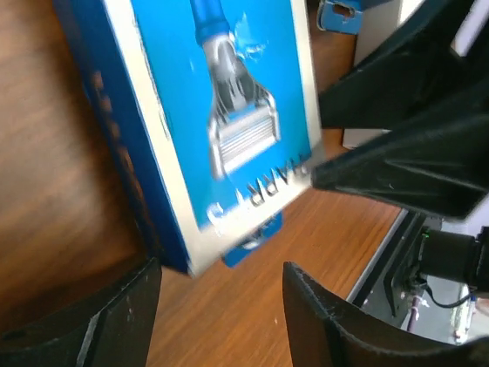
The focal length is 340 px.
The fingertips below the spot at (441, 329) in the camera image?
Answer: no
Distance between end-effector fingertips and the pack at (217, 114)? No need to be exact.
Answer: roughly 7 cm
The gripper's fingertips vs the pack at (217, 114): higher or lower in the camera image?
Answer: lower
